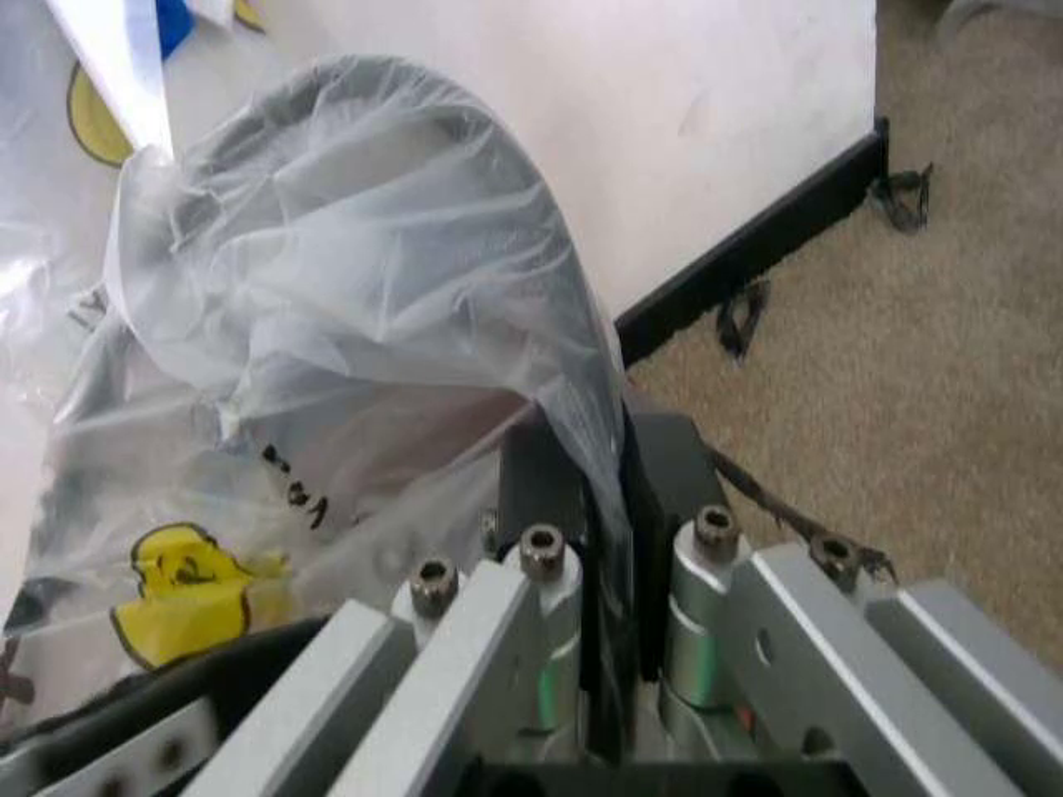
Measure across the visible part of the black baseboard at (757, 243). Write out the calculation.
Actual size ≈ 4.7 cm
Edges: (744, 226), (773, 264)
Size in pixels = √((773 - 744)² + (264 - 226)²) = 48 px
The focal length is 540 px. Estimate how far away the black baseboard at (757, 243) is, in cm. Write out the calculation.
Distance = focal length · actual size / size in pixels = 540 · 4.7 / 48 = 52.9 cm
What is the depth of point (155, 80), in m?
0.231
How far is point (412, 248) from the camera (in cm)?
12.4
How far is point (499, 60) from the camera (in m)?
0.390
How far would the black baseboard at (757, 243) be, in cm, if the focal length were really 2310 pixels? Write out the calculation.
Distance = focal length · actual size / size in pixels = 2310 · 4.7 / 48 = 226.2 cm
